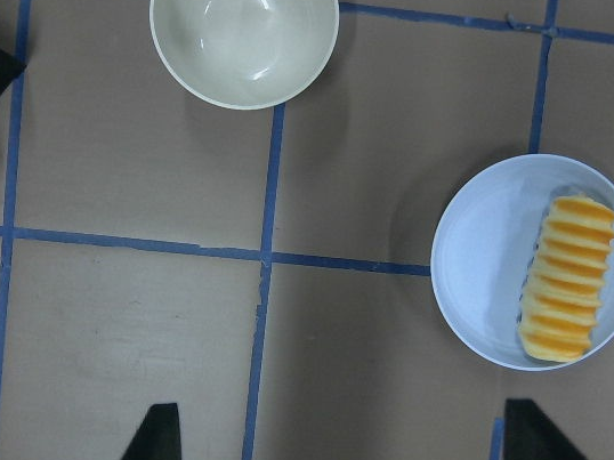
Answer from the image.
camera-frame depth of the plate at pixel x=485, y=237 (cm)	50.2
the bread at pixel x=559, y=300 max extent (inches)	6.0
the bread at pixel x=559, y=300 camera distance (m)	0.465
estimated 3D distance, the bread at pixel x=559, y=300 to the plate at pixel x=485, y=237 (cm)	8.4
